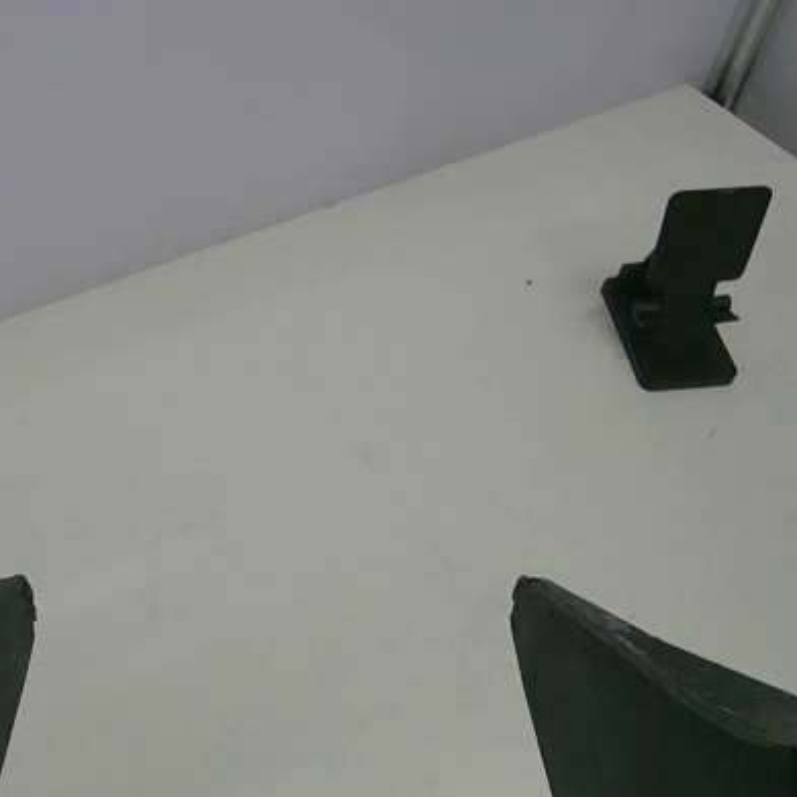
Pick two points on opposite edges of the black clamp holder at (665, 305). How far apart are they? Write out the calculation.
Actual span ≈ 13.5 cm
Edge pixels: (657, 389), (697, 190)
Span in pixels = √((697 − 657)² + (389 − 190)²) = 203 px
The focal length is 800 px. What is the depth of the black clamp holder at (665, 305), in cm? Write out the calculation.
Distance = focal length × actual span ÷ span in pixels = 800 × 13.5 ÷ 203 = 53.2 cm
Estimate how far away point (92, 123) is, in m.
0.558
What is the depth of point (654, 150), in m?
0.727
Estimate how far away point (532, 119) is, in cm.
73.2
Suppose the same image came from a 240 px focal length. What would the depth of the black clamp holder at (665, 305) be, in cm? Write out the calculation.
Distance = focal length × actual span ÷ span in pixels = 240 × 13.5 ÷ 203 = 16.0 cm
